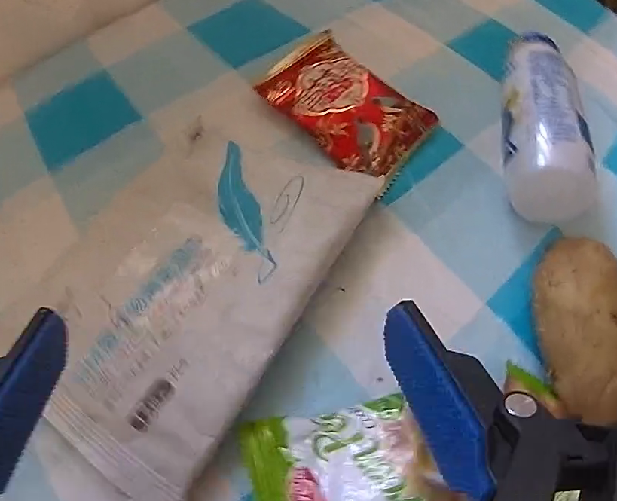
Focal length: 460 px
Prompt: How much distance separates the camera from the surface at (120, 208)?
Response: about 19.3 centimetres

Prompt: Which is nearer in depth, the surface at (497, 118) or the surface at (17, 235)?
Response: the surface at (17, 235)

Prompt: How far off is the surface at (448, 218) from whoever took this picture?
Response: about 19.5 centimetres

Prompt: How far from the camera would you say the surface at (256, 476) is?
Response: about 14.1 centimetres

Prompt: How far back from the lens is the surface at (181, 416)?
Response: about 15.5 centimetres

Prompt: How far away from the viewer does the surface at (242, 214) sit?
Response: about 19.3 centimetres

